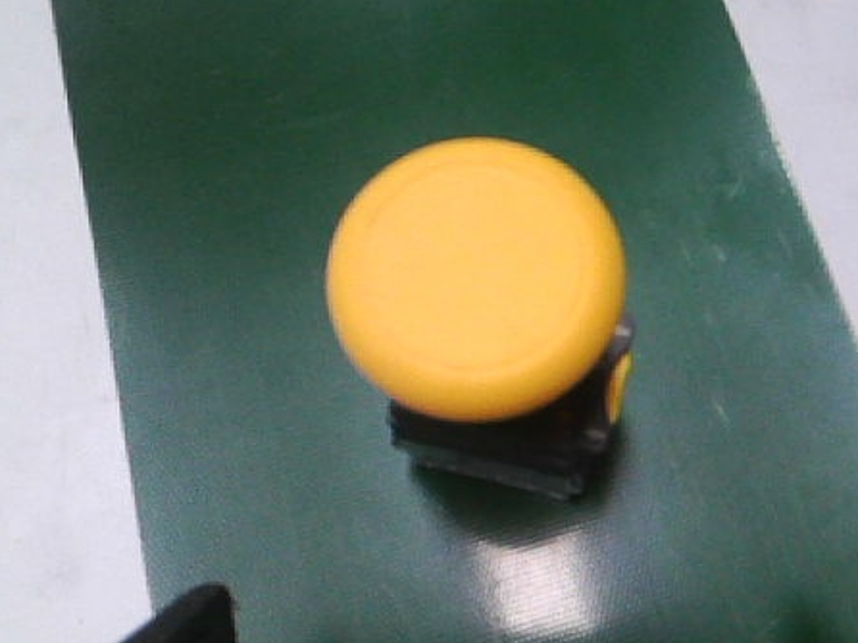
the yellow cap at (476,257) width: 38 mm
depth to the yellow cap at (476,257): 119 mm
